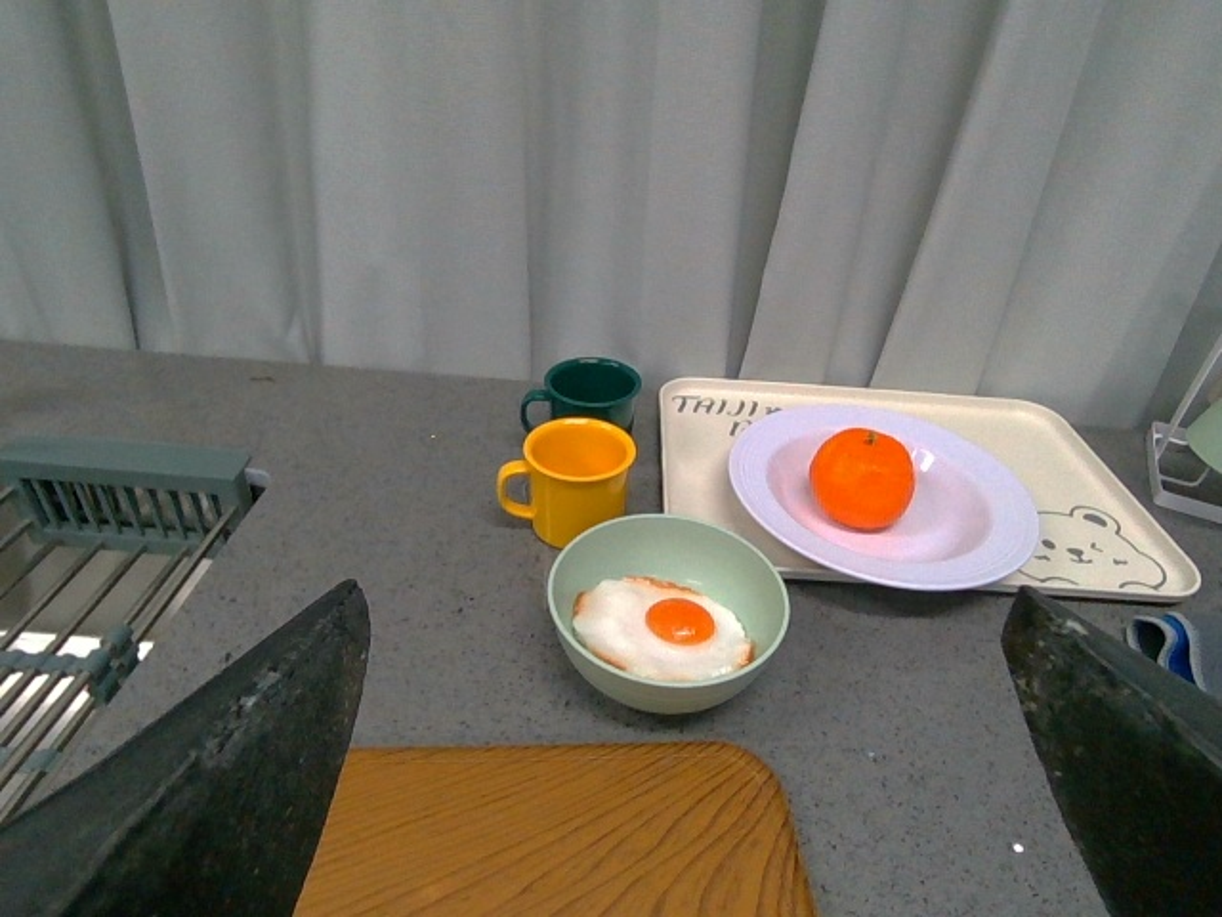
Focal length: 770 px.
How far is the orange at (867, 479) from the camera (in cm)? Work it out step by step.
Actual size ≈ 7.2 cm
Edge pixels: (810, 479), (913, 479)
Size in the image = 913 − 810 = 103 px
Distance = focal length × actual size ÷ size in the image = 770 × 7.2 ÷ 103 = 53.8 cm
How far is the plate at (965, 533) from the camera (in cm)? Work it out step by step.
Actual size ≈ 22.5 cm
Edge pixels: (734, 447), (1033, 547)
Size in the image = √((1033 − 734)² + (547 − 447)²) = 315 px
Distance = focal length × actual size ÷ size in the image = 770 × 22.5 ÷ 315 = 55.0 cm
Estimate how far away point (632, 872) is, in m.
0.335
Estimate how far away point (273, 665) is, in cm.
7.9
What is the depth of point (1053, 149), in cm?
59.0
